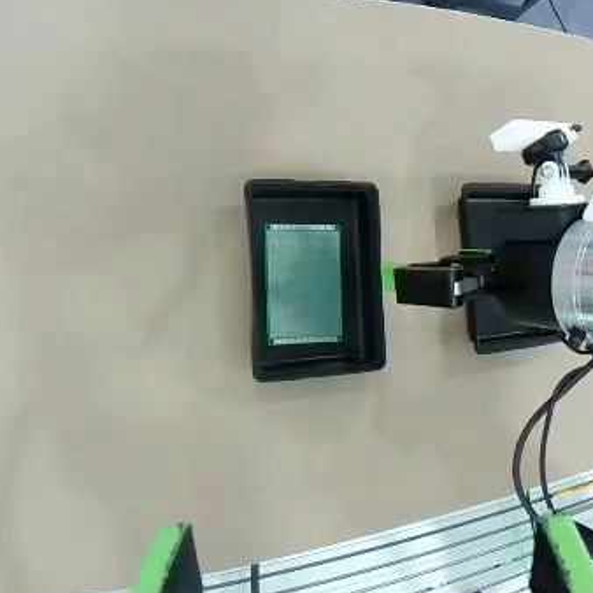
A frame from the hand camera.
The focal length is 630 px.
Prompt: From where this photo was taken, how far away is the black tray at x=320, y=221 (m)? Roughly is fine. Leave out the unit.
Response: 0.63

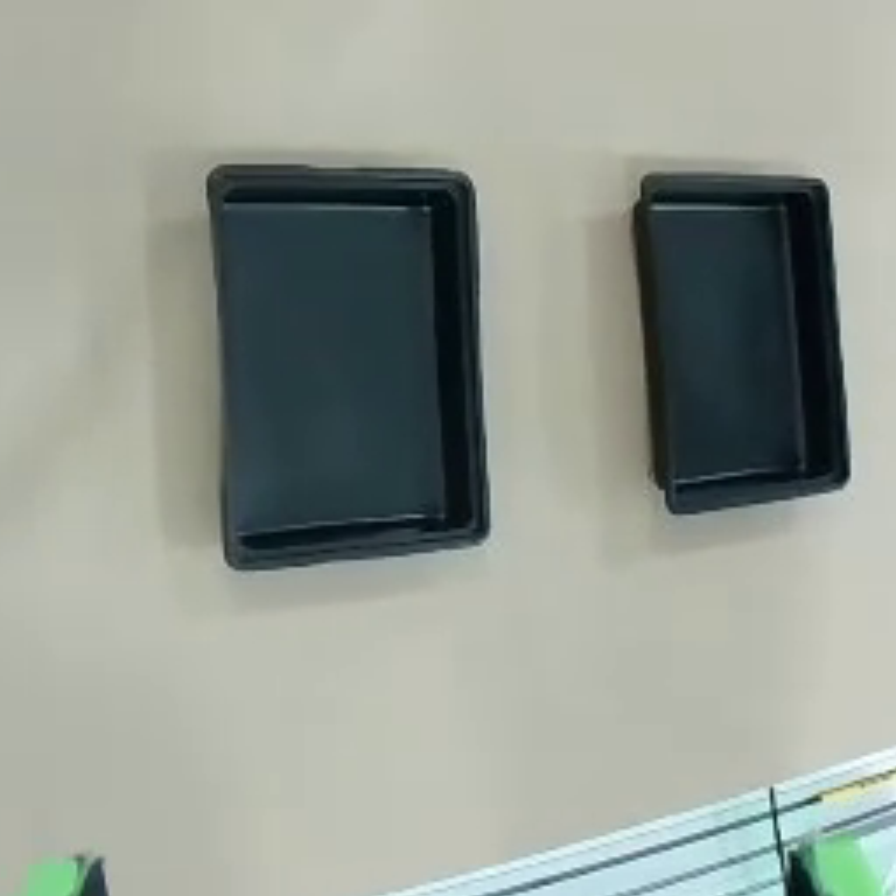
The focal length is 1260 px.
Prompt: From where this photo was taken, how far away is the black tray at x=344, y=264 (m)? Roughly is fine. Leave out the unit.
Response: 0.63

